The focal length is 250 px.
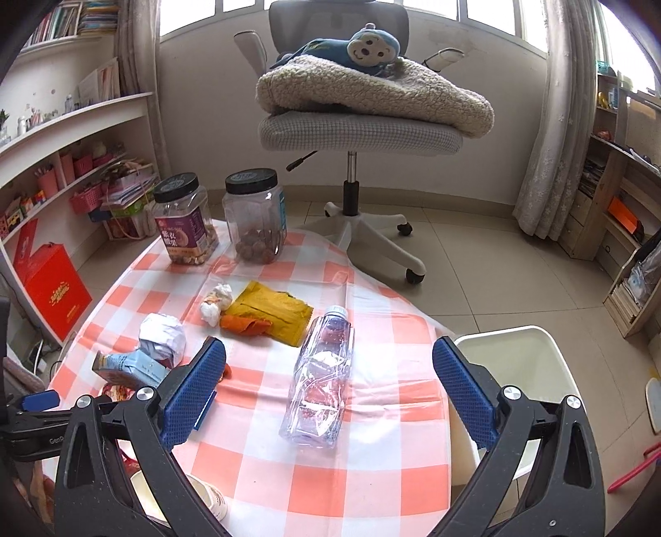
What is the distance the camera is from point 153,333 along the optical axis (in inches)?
9.86

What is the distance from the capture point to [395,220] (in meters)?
0.992

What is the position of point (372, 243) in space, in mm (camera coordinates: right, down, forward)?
(136, -86, 818)

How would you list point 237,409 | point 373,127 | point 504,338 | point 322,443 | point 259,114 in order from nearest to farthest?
1. point 322,443
2. point 237,409
3. point 504,338
4. point 373,127
5. point 259,114

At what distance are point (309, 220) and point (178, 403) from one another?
1130 millimetres

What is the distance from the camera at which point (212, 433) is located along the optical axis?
0.223 m

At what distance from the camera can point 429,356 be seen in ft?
1.017

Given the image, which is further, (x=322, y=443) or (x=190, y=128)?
(x=190, y=128)

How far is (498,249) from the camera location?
98.9 centimetres

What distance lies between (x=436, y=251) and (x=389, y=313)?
695 mm

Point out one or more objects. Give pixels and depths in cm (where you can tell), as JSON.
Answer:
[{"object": "white bin", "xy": [517, 364], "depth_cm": 35.2}, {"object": "crushed clear bottle", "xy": [319, 376]}]

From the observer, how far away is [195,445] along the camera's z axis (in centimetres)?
20.7

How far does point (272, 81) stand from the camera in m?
0.394

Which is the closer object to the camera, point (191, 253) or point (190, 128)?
point (191, 253)

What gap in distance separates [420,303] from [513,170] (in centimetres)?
106.5

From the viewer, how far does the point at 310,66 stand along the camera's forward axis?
389mm

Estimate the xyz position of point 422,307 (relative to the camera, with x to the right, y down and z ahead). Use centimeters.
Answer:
(28.0, 11.2, 73.3)

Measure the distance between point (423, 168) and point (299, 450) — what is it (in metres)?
1.293
